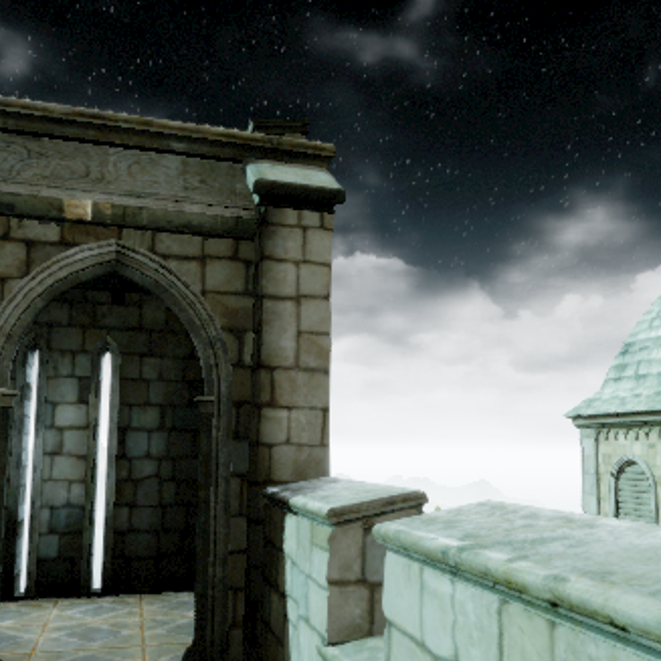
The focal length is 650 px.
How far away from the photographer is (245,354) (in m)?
6.40

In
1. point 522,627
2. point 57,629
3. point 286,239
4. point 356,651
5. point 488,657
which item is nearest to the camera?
point 522,627

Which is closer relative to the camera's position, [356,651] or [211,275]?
[356,651]

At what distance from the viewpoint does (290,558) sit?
190 inches

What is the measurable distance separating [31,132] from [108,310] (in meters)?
3.42

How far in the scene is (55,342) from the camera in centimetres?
895

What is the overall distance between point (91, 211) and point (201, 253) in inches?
42.3

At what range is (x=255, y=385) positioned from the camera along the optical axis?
20.0 ft

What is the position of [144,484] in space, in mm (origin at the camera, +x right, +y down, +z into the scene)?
(-2646, 2206, 8965)

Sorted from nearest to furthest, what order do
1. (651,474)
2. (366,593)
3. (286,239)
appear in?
(366,593) < (286,239) < (651,474)

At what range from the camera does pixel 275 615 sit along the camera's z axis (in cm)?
509

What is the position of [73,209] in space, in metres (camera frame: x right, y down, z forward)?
(-2.40, -1.11, 6.10)

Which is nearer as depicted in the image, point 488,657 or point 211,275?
point 488,657

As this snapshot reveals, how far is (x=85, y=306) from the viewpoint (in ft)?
30.1

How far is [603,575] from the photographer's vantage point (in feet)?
5.89

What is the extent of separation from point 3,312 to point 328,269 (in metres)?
3.02

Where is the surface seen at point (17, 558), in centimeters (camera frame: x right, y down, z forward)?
(-425, 312, 844)

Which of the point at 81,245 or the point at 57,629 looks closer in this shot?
the point at 81,245

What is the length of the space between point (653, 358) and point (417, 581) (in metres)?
22.3

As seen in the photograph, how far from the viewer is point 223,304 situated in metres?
6.43

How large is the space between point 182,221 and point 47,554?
516cm

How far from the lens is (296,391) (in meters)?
6.11

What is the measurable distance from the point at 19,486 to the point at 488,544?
791 centimetres
